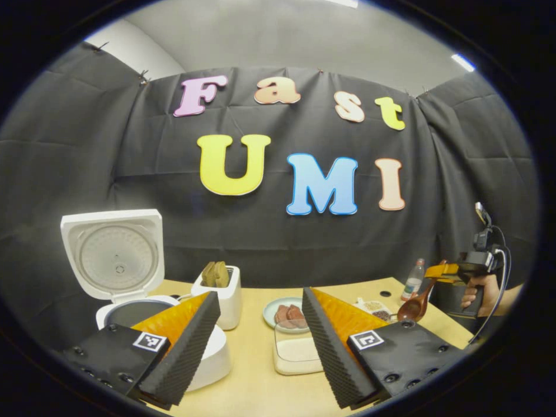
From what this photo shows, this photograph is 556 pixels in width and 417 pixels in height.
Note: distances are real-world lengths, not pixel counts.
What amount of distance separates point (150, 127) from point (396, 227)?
1562 mm

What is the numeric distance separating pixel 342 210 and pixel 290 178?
1.035ft

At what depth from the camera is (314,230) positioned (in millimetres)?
902

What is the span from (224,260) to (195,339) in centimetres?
86.7

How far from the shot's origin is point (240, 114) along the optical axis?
0.87m

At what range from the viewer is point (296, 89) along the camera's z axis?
876 mm

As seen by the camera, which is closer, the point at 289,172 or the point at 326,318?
the point at 326,318

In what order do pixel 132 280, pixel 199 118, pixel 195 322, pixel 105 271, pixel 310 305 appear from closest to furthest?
pixel 195 322 < pixel 310 305 < pixel 105 271 < pixel 132 280 < pixel 199 118

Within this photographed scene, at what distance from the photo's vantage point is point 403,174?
89.2 centimetres

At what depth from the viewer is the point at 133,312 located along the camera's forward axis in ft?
1.02

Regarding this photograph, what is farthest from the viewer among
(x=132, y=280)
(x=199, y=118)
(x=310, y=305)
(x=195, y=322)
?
(x=199, y=118)

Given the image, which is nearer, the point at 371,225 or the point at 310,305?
the point at 310,305

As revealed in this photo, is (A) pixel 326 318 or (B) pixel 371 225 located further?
(B) pixel 371 225

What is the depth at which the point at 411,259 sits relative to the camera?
88.0 cm

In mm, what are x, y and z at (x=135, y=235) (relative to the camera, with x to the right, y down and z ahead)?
(-337, 73, 348)

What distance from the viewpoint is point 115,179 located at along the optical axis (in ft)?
2.50

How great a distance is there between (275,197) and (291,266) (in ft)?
1.33

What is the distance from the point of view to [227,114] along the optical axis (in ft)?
2.84

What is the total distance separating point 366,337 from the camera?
64 millimetres

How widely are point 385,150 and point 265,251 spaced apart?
0.91m

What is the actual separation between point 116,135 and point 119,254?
929 mm

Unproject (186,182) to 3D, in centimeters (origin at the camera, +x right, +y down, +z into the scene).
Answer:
(-45.1, -15.3, 84.5)

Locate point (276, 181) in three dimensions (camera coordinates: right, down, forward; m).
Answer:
(-0.007, -0.147, 0.886)
